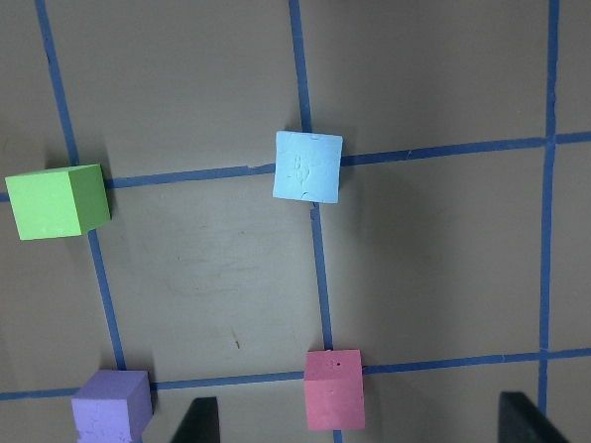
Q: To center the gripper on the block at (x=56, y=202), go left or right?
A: left
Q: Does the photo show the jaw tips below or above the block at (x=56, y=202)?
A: below
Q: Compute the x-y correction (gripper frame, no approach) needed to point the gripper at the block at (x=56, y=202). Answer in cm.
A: 25.4 left / 6.2 up
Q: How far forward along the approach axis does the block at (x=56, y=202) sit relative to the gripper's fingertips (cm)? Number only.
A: 26.3
